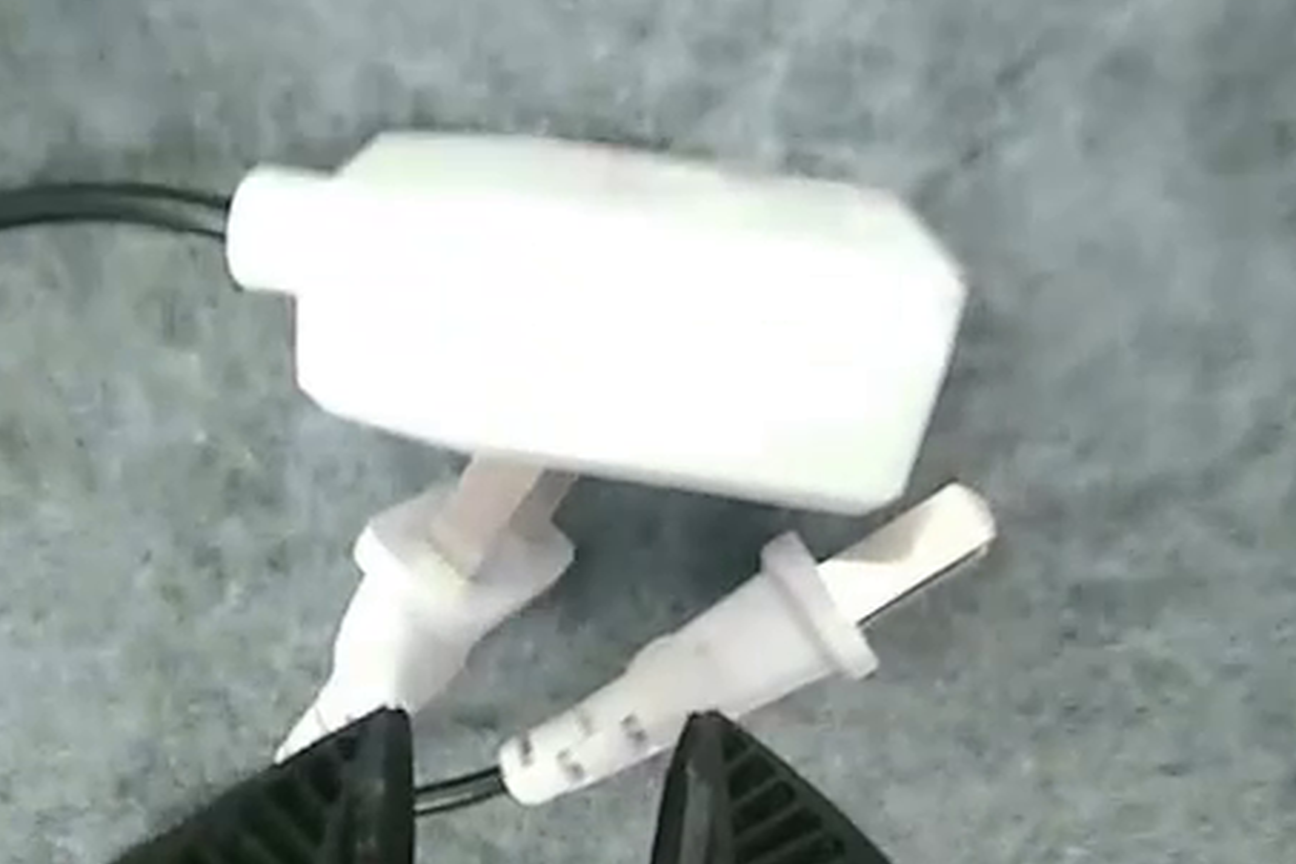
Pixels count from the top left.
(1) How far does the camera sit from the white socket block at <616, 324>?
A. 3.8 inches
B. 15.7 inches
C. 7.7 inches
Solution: A
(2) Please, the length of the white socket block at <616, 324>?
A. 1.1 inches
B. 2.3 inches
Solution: B
